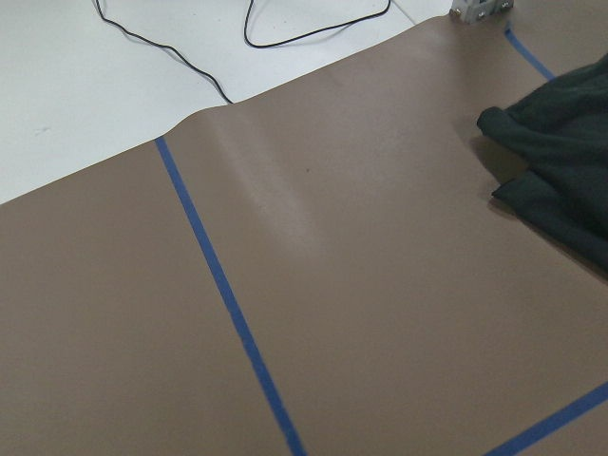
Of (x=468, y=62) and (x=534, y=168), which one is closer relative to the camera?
(x=534, y=168)

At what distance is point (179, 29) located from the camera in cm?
70.4

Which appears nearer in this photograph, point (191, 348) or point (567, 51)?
point (191, 348)

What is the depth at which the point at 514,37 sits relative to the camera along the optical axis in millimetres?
491

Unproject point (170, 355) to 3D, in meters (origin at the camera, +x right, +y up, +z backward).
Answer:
(-0.111, -0.104, -0.366)

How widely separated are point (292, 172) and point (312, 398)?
211mm

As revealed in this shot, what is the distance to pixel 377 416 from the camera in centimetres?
33.0

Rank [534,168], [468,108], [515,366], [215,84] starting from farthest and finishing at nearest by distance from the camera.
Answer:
[215,84]
[468,108]
[534,168]
[515,366]

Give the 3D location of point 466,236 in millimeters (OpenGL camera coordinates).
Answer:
(143, -5, -390)

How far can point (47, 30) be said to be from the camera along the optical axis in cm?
72.7

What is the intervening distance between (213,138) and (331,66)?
0.156 m

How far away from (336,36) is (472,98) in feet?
0.958

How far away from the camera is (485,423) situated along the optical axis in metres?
0.323

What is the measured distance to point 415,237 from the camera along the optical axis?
393mm

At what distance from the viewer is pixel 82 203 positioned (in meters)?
0.440

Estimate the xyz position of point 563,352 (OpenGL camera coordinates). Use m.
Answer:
(0.200, -0.094, -0.340)

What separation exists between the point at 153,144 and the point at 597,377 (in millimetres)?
450

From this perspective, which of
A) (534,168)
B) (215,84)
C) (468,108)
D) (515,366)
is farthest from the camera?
(215,84)

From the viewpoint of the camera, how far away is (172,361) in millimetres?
363

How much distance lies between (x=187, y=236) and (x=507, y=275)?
285 millimetres

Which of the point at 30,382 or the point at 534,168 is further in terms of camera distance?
the point at 534,168

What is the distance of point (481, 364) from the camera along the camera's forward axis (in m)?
0.341

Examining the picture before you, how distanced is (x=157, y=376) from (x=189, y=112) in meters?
0.391
